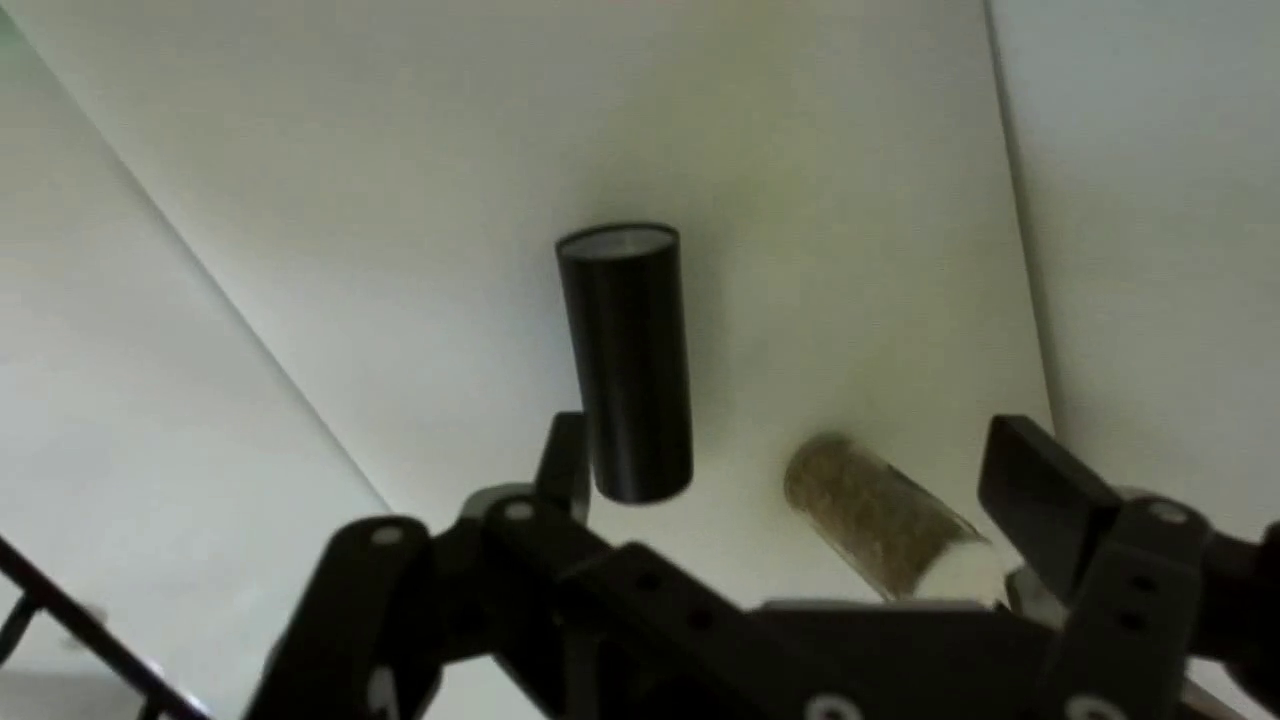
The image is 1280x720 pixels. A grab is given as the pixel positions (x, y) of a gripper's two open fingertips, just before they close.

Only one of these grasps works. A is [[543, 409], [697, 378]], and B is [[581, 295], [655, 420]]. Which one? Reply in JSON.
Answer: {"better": "A", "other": "too_narrow"}

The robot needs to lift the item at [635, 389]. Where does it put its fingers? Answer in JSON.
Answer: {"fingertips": [[540, 375], [694, 348]]}

